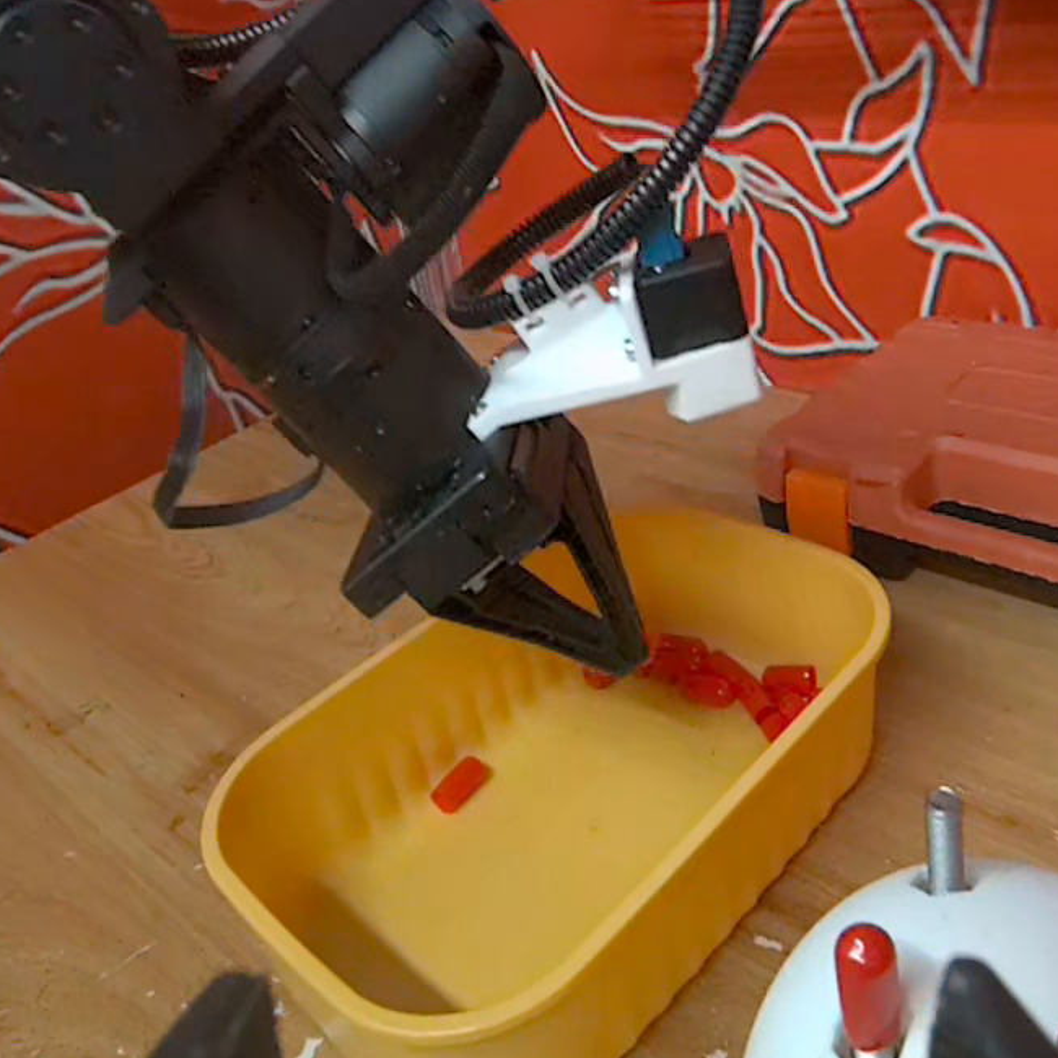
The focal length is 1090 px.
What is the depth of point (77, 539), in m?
0.733
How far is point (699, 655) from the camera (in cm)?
50.1
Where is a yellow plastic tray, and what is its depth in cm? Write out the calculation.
Location: (479, 943)
Edge pixels: (411, 633), (730, 930)
Span in pixels = sqrt((730 - 411)**2 + (930 - 633)**2) = 436 px
Real span ~ 17.0 cm
Depth = focal length * real span / span in pixels = 1090 * 17.0 / 436 = 42.5 cm
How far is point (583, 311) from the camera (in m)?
0.364
